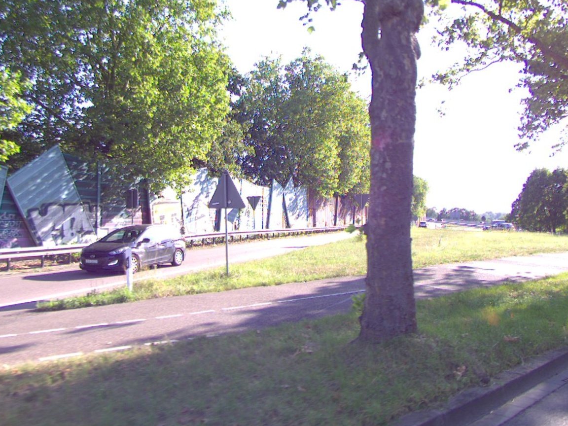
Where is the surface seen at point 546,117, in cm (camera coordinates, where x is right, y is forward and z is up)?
(1177, 2300, 416)

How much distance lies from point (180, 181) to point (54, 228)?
7434 mm

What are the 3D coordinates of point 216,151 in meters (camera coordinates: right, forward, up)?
(-4.33, 30.82, 3.78)

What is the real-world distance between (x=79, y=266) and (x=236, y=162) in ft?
72.1

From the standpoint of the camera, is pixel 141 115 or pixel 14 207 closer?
pixel 14 207

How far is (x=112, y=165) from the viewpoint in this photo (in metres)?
21.9

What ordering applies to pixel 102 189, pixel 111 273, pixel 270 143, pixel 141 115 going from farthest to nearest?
pixel 270 143 > pixel 102 189 > pixel 141 115 > pixel 111 273

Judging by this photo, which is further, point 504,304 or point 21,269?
point 21,269

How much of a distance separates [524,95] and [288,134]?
27112 millimetres

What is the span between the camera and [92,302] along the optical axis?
9539 millimetres

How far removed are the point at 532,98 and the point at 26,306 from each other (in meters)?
22.4

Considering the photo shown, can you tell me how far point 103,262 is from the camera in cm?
1486

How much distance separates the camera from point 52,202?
18712 mm

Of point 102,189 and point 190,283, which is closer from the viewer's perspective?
point 190,283

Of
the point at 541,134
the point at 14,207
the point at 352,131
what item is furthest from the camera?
the point at 352,131

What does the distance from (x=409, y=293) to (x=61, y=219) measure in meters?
14.4

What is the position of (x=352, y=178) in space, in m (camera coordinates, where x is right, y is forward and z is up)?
(8.09, 59.52, 3.97)

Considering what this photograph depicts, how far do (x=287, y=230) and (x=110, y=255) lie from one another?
3038 centimetres

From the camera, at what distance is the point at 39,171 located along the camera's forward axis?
59.4ft

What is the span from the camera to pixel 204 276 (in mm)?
12767

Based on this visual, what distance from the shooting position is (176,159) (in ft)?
75.4

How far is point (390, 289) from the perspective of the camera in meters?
11.2

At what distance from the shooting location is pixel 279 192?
43.3 metres
